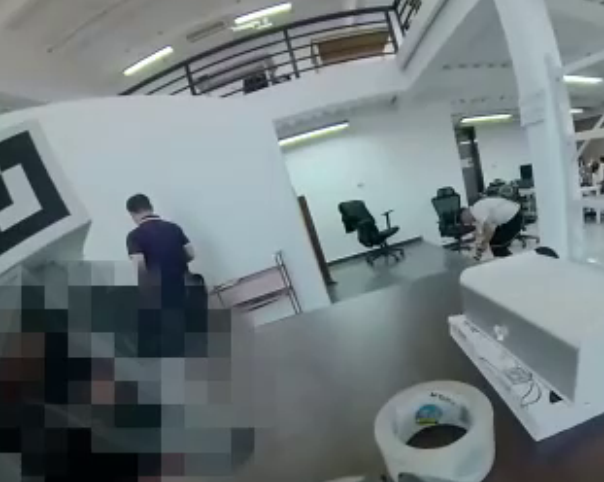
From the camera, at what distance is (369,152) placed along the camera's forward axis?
4.969 m

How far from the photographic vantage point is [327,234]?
5178 millimetres

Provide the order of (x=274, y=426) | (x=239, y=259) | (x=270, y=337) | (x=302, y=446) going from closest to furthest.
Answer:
(x=302, y=446), (x=274, y=426), (x=270, y=337), (x=239, y=259)

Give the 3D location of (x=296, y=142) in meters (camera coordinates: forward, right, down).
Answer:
(5.064, -0.127, -1.606)

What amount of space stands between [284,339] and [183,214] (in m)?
2.194

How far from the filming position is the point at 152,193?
254.3 centimetres

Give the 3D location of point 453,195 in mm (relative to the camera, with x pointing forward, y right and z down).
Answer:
(4418, 2354, -846)

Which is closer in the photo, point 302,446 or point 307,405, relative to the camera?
point 302,446

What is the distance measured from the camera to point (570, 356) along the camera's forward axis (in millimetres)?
161

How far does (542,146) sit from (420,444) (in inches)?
87.26

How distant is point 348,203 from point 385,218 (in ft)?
2.297

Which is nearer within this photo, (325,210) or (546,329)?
(546,329)

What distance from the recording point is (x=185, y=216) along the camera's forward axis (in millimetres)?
2597

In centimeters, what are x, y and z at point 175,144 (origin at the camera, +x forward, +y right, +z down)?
(257.6, -105.9, -82.4)

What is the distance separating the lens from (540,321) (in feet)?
0.669

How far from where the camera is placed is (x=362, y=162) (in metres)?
4.999

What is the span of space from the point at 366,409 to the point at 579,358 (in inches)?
10.04

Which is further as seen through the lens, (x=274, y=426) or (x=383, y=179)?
(x=383, y=179)

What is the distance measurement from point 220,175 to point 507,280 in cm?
257.8

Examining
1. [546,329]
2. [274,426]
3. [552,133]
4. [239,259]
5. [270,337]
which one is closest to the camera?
[546,329]

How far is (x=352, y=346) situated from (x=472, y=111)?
5679mm

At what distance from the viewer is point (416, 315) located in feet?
1.780

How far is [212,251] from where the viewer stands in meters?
2.634
